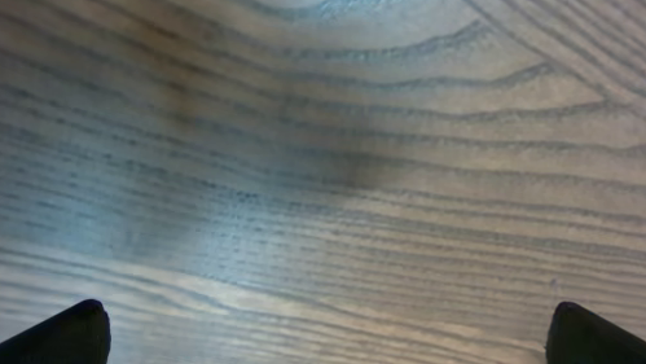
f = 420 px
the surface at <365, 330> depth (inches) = 7.7
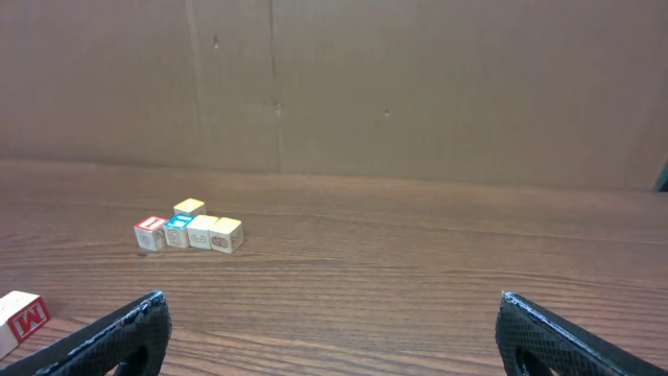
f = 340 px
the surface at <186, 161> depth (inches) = 26.2
